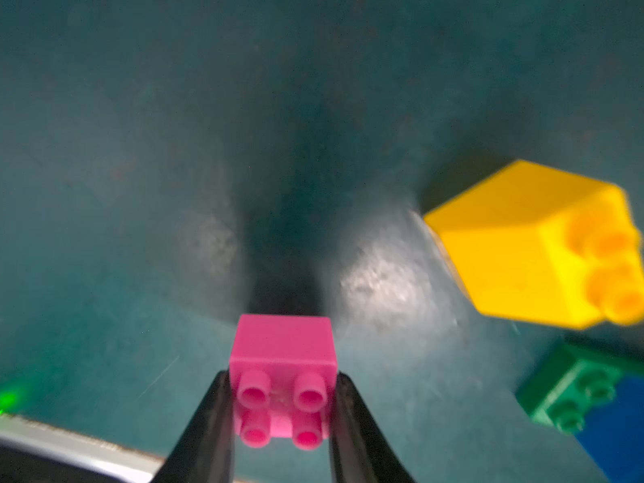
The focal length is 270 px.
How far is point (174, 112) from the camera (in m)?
0.084
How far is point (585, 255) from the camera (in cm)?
6.3
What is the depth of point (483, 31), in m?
0.071
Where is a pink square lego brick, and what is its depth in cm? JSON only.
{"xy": [284, 357], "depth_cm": 7.8}
